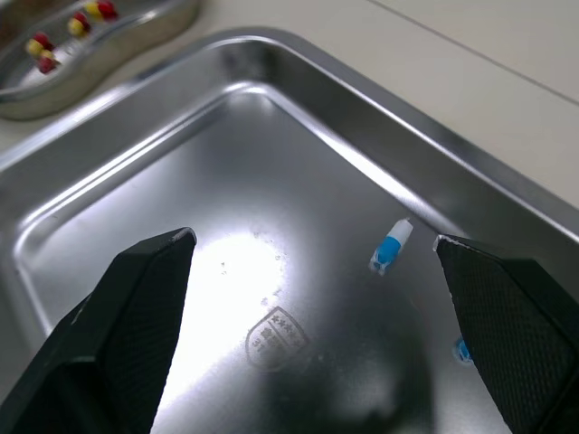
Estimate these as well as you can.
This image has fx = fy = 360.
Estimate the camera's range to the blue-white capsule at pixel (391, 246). ~14.8 cm
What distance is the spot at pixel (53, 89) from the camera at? ~21.4 cm
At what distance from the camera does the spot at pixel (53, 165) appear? ~18.7 cm
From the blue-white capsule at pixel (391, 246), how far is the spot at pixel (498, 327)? ~7.6 cm
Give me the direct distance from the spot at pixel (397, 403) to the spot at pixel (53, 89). ~25.1 cm
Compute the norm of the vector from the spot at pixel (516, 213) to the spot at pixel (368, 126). ~7.8 cm
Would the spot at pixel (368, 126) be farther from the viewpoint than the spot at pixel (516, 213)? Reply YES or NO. YES
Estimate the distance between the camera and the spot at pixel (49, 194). ~19.1 cm
